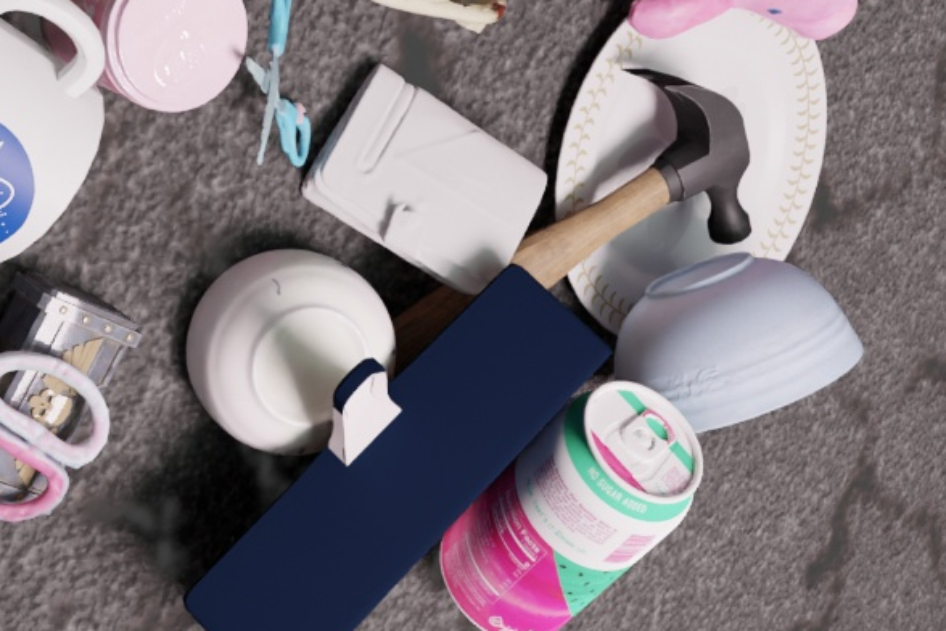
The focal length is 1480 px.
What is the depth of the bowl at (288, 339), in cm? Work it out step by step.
Opposite edges: (185, 348), (393, 348)
Real size ≈ 10.4 cm
Size in the image = 393 − 185 = 208 px
Distance = focal length × real size ÷ size in the image = 1480 × 10.4 ÷ 208 = 74.0 cm
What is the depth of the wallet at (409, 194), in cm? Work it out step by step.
Opposite edges: (335, 125), (520, 242)
Real size ≈ 11.4 cm
Size in the image = √((520 − 335)² + (242 − 125)²) = 219 px
Distance = focal length × real size ÷ size in the image = 1480 × 11.4 ÷ 219 = 77.0 cm
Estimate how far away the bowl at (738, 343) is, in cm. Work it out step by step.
Opposite edges: (615, 378), (830, 294)
Real size ≈ 13.7 cm
Size in the image = √((830 − 615)² + (378 − 294)²) = 231 px
Distance = focal length × real size ÷ size in the image = 1480 × 13.7 ÷ 231 = 87.8 cm
